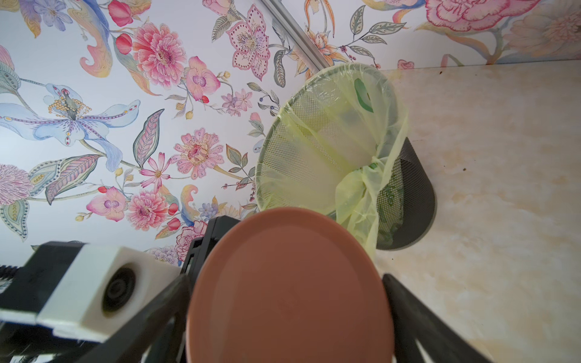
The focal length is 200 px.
* **farther item, the spot at (x=324, y=280) vs the spot at (x=407, y=37):** the spot at (x=407, y=37)
* **the spot at (x=154, y=136) ↔ the spot at (x=524, y=171) distance:** 778 millimetres
* **the spot at (x=348, y=282) distance from the spot at (x=324, y=280):** 10 millimetres
* **distance camera to the spot at (x=482, y=112):** 378 millimetres
